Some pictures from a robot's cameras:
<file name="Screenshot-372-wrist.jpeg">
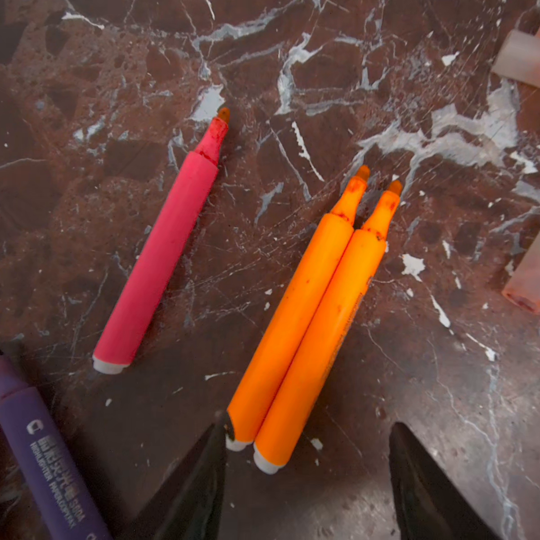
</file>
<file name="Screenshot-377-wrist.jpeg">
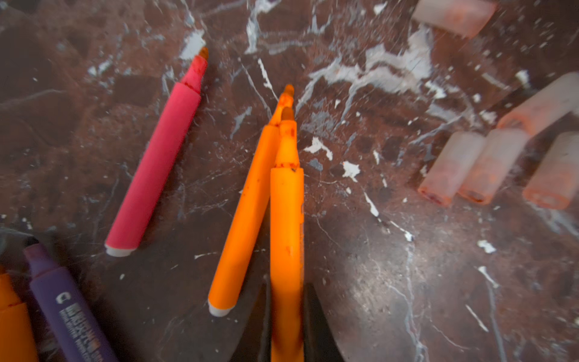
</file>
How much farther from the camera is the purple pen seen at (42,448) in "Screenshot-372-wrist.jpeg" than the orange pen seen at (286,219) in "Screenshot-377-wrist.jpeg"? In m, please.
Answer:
0.048 m
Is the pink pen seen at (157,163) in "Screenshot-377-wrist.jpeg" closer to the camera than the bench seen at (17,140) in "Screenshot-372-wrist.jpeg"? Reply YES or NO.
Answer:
YES
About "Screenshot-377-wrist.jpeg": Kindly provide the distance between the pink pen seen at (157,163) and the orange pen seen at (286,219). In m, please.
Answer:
0.084 m
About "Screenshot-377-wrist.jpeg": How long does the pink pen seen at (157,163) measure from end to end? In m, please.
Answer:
0.124 m
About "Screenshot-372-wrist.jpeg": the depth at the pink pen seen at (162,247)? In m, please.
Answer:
0.134 m
